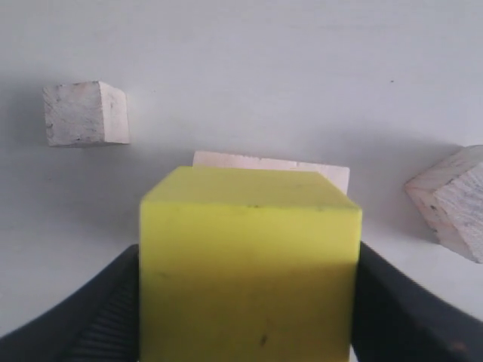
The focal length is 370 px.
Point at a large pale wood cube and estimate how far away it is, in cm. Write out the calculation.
Position in the image: (86, 113)
Endpoints: (83, 83), (88, 146)
Size in pixels = √((88 - 83)² + (146 - 83)²) = 63 px
Actual size ≈ 4.0 cm
Depth = focal length · actual size / size in pixels = 370 · 4.0 / 63 = 23.5 cm
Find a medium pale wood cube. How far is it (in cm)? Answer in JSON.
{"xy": [336, 173], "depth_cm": 18.5}
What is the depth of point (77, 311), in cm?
7.5
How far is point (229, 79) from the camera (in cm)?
26.8
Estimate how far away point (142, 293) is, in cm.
9.5
